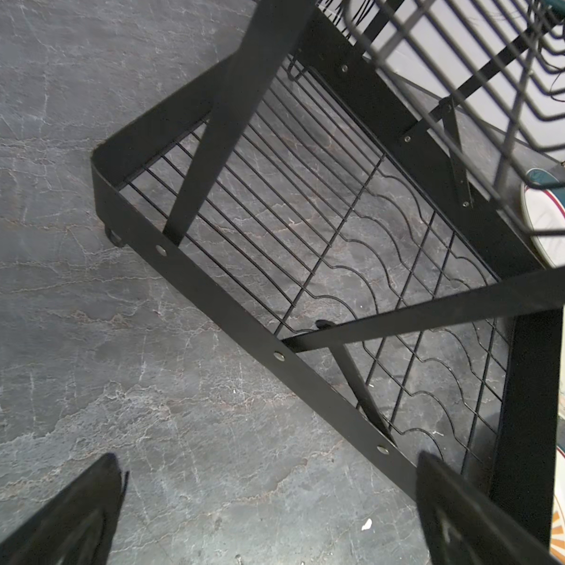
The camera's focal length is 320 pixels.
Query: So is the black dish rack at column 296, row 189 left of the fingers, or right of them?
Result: Right
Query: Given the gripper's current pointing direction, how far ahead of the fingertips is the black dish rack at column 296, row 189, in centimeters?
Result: 25.1 cm
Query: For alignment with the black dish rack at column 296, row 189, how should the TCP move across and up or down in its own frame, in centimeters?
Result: 2.9 cm to the right / 2.9 cm up
